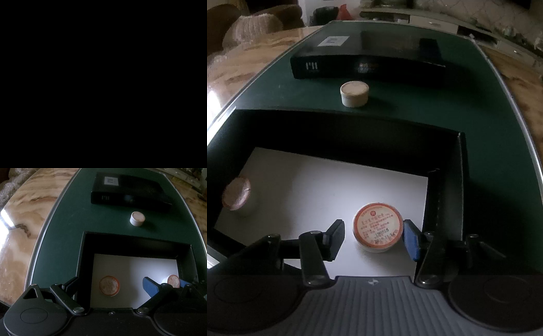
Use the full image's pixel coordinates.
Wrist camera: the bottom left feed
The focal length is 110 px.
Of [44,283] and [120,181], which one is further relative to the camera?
[120,181]

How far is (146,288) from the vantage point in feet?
0.395

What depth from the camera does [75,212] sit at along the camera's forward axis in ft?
1.002

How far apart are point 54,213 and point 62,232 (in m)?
0.085

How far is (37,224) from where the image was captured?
0.961 feet

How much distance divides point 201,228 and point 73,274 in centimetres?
56.1

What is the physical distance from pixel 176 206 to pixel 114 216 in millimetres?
304

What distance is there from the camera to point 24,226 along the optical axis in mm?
287

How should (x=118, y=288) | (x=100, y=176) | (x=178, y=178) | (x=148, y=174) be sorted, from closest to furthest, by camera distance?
(x=118, y=288) < (x=100, y=176) < (x=148, y=174) < (x=178, y=178)

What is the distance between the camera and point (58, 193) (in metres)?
0.367

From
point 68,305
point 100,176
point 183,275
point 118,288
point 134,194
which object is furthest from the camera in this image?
point 100,176

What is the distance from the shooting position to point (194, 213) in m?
0.397

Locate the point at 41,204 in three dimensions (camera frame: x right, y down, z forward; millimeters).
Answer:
(-236, -179, 336)

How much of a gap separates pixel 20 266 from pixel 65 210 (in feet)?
0.696

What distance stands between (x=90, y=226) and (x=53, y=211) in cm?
14.1

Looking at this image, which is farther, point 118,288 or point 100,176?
point 100,176

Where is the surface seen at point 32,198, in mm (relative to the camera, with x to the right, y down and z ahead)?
(-307, -226, 355)

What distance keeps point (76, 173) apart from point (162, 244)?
512mm

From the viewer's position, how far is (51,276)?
8.65 inches

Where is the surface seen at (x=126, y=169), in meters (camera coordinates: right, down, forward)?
(0.122, -0.480, 0.491)

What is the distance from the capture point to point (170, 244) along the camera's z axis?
0.217 meters

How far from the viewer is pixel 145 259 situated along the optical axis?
247 millimetres

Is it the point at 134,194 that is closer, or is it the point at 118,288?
the point at 118,288
